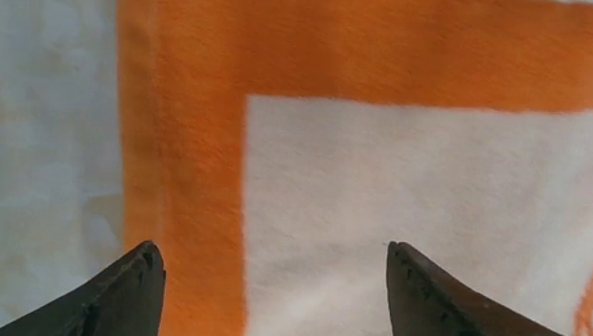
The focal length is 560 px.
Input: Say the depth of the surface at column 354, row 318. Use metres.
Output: 0.265
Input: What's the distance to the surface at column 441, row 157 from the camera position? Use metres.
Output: 0.253
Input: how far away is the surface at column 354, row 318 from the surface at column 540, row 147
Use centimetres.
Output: 11.9
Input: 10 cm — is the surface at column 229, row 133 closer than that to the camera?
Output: nope
